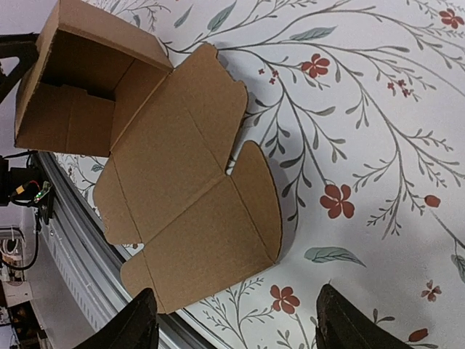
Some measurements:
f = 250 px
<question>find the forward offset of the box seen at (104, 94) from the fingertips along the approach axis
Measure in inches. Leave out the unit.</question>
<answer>6.8</answer>
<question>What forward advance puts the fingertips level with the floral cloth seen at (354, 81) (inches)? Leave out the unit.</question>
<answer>2.3</answer>
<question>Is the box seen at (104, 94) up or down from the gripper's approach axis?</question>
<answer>up</answer>
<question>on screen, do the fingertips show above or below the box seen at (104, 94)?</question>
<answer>below</answer>
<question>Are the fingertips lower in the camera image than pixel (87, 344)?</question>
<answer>no</answer>
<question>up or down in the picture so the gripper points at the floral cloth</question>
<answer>up</answer>
